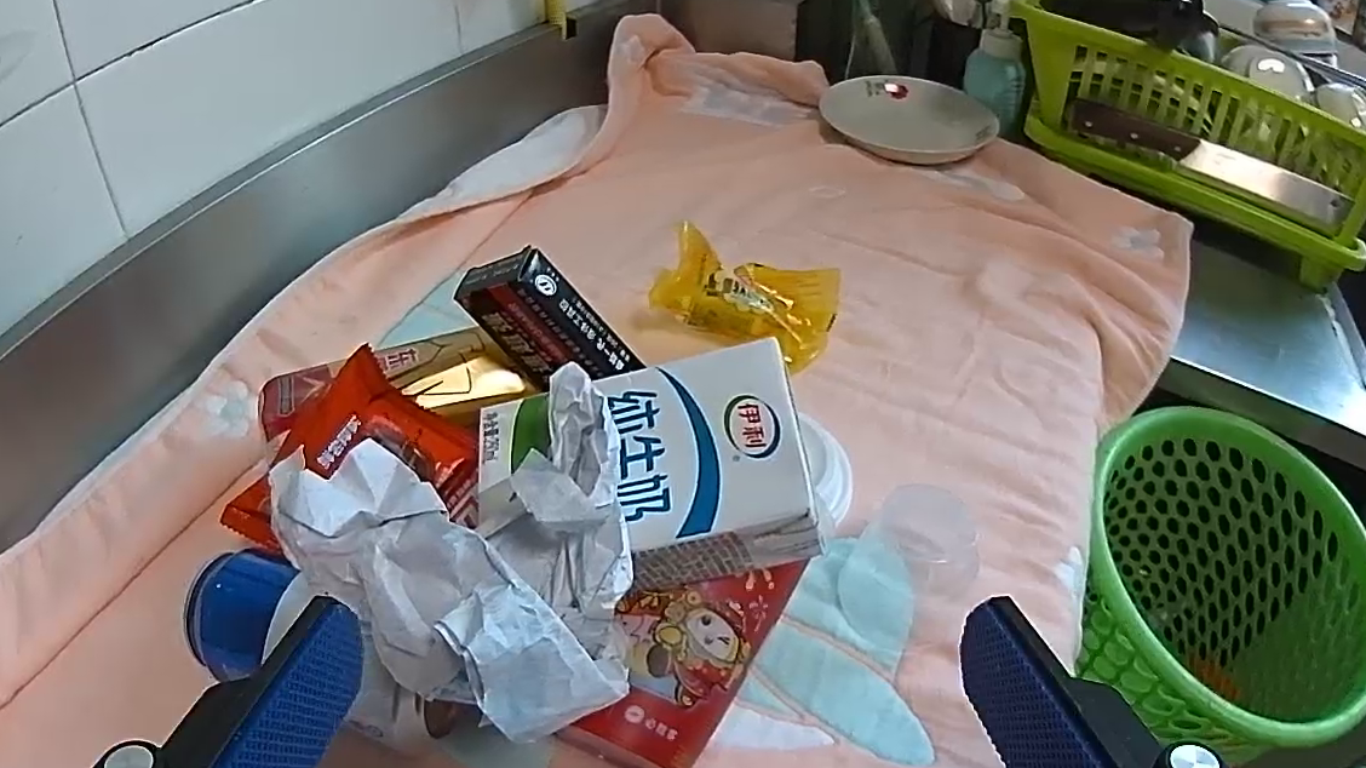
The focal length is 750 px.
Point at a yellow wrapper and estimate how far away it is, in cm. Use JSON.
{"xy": [741, 302], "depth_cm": 41.7}
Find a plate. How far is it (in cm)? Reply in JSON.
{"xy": [908, 118], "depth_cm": 70.0}
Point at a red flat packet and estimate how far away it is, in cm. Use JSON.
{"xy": [692, 665], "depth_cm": 23.9}
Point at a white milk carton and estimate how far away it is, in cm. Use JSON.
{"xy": [682, 459], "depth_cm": 22.7}
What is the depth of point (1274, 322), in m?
0.486
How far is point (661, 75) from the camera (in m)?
0.754
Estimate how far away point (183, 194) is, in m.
0.389
